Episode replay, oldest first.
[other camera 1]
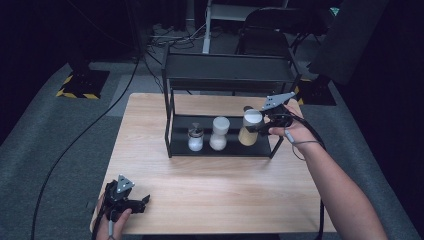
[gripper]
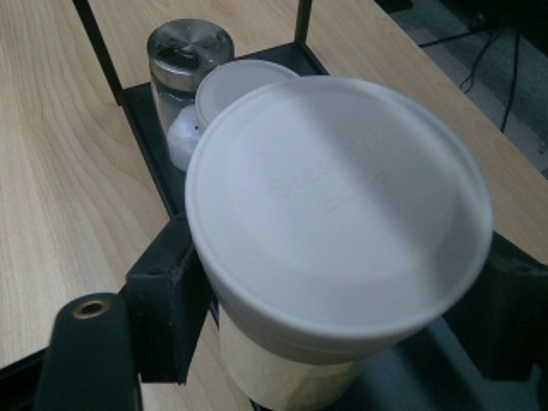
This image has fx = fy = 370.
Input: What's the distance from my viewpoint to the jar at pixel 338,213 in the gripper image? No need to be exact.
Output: 68 mm
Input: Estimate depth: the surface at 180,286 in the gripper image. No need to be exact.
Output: 73 mm
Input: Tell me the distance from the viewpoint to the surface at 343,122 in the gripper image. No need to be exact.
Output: 78 mm
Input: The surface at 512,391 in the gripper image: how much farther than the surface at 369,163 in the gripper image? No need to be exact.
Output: 180 mm
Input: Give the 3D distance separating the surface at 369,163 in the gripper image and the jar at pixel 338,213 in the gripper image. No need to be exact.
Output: 13 mm
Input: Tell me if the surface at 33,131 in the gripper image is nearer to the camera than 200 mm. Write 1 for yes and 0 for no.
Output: 0
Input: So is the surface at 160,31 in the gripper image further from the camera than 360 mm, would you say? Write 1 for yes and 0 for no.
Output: 0
